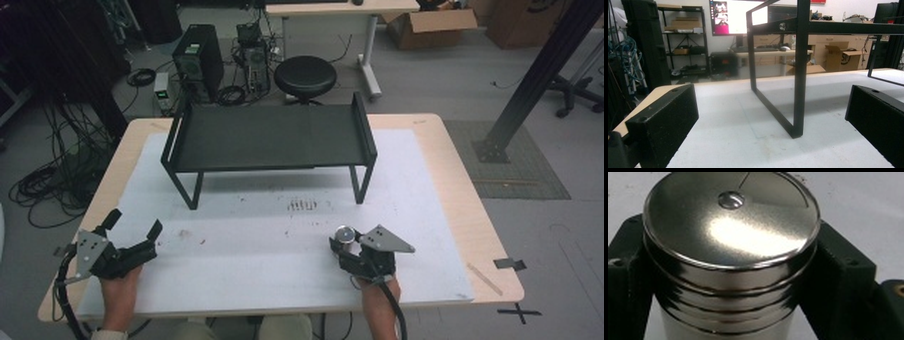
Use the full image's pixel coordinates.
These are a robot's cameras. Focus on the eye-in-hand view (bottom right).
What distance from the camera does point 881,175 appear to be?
0.22 metres

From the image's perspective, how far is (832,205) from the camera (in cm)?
20.0

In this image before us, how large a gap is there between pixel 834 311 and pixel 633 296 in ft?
0.15

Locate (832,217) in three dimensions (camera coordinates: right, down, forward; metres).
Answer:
(0.042, -0.023, 0.194)

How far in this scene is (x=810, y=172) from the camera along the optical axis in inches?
8.75

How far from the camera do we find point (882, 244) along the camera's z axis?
18.2 centimetres

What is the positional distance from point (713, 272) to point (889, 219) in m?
0.16

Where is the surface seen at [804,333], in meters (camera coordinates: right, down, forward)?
(0.019, 0.032, 0.144)

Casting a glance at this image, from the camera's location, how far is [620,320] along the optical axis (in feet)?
0.22

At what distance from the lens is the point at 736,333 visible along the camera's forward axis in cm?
6.9

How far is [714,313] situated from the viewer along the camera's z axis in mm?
65

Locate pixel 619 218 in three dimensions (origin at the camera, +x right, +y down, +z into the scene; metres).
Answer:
(-0.081, -0.022, 0.179)

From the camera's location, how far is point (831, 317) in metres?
0.08

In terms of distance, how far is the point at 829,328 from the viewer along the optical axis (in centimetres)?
8.1
